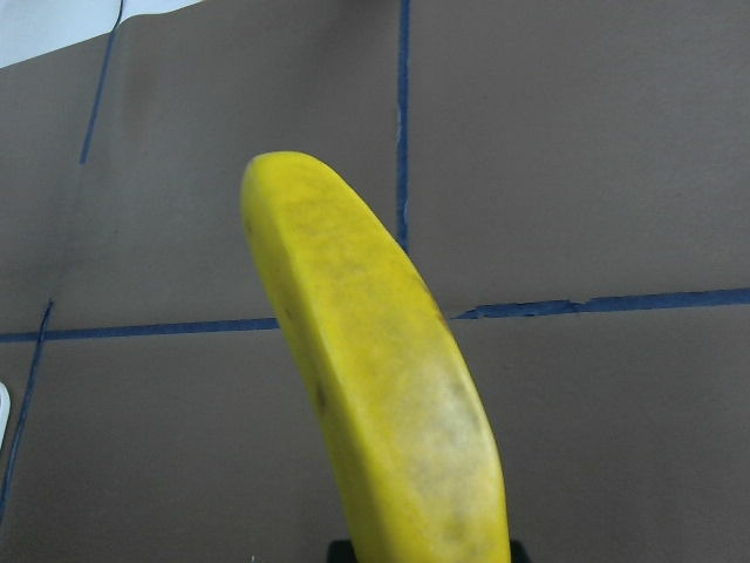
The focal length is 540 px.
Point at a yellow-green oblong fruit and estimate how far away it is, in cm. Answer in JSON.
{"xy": [410, 442], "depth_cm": 11.5}
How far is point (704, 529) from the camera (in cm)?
31.1
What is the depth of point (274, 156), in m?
0.17
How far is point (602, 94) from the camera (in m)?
0.42
